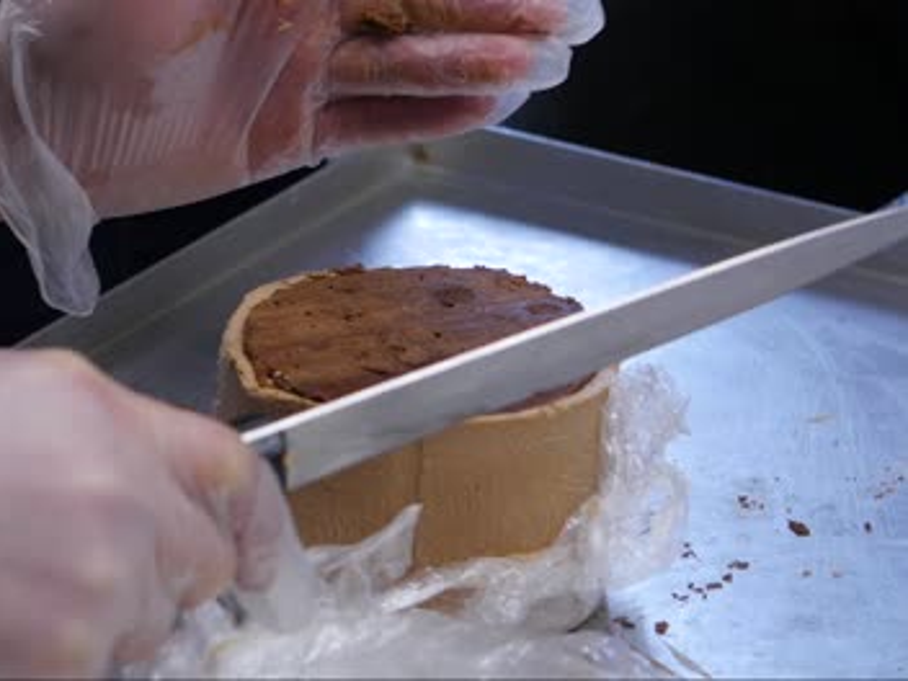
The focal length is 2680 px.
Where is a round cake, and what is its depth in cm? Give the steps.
Position in the image: (444, 468)
Opposite edges: (238, 308), (584, 499)
Apparent size = √((584 - 238)² + (499 - 308)²) = 395 px
Real size ≈ 16.0 cm
Distance from the camera = focal length · real size / apparent size = 2680 · 16.0 / 395 = 108.6 cm
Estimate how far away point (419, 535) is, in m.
1.080
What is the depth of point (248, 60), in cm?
120.7
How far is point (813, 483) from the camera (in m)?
1.194
